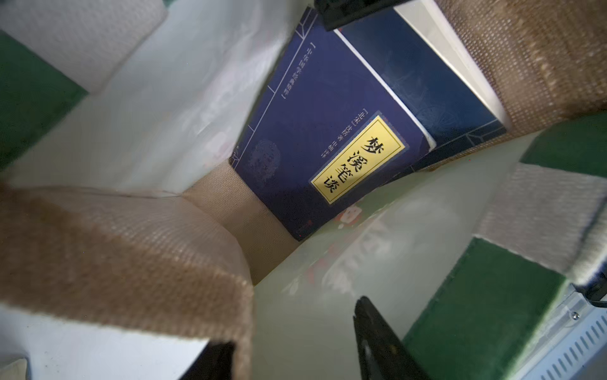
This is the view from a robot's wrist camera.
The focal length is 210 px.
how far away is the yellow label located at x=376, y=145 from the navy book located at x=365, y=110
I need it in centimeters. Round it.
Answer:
3 centimeters
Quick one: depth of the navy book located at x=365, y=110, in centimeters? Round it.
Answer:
16 centimeters
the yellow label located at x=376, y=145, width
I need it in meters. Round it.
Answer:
0.03 meters
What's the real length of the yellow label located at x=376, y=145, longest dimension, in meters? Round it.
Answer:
0.08 meters
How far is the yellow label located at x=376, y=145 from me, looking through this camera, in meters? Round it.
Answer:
0.17 meters
